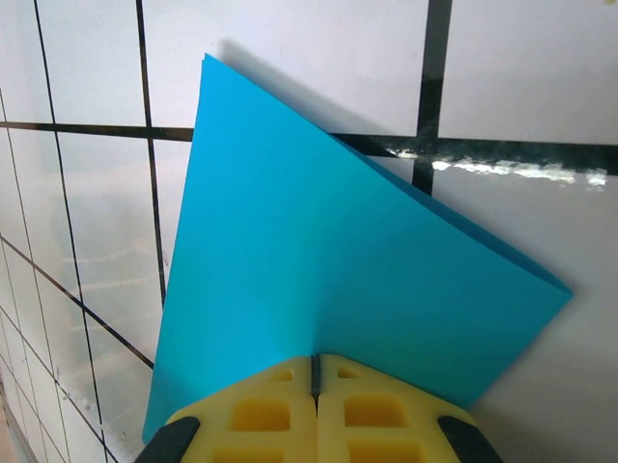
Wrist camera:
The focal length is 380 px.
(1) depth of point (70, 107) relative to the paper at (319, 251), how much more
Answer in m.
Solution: 0.082 meters.
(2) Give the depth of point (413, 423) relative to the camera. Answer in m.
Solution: 0.061 meters.
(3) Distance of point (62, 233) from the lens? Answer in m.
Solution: 0.220 meters.
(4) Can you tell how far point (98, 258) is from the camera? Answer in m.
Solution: 0.186 meters.
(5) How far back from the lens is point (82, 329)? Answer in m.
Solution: 0.229 meters.
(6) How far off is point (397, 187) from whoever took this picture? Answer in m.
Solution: 0.071 meters.
